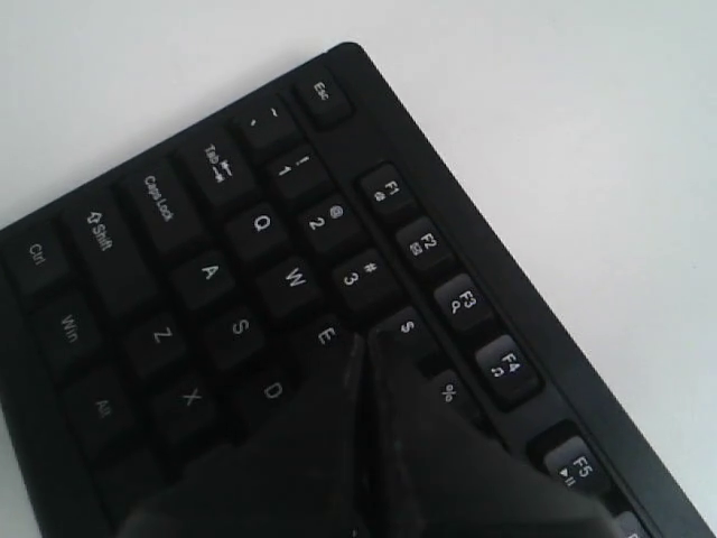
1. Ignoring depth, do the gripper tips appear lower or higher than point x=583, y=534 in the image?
Higher.
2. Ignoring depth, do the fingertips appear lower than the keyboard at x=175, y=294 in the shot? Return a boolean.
True.
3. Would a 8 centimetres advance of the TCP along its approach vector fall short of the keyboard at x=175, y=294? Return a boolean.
False
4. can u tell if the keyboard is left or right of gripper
Left.
